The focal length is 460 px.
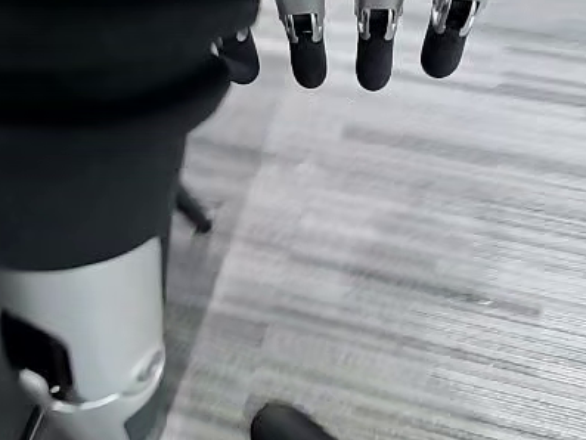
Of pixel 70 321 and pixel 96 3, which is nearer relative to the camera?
pixel 96 3

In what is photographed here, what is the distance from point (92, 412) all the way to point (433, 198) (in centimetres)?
60.5

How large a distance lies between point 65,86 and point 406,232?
607mm

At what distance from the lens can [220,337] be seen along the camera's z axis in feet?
2.02

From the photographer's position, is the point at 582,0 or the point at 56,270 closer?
the point at 56,270

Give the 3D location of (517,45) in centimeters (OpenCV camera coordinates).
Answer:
(36.7, -28.7, 71.8)

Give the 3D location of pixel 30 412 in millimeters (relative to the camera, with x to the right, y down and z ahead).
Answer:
(-185, 136, 358)

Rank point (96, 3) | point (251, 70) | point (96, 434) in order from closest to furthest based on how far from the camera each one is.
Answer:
point (96, 3) < point (96, 434) < point (251, 70)

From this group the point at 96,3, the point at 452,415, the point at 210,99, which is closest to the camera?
the point at 96,3

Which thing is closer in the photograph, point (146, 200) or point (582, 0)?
point (146, 200)

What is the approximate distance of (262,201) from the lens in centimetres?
68.1

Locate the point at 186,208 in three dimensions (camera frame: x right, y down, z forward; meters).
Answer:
(-0.133, -0.015, 0.601)

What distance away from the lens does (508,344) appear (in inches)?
22.14

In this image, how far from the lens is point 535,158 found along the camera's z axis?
64.3cm

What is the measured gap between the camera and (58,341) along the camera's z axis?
78 millimetres

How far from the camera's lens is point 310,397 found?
1.886 ft

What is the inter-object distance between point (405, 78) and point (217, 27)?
716 mm

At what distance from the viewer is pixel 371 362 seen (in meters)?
0.58

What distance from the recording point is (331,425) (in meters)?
0.56

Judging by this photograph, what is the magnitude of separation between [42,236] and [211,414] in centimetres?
57.1

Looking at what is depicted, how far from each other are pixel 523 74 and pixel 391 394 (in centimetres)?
52.0

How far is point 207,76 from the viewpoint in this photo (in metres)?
0.07

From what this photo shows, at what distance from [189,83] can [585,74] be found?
0.80 meters
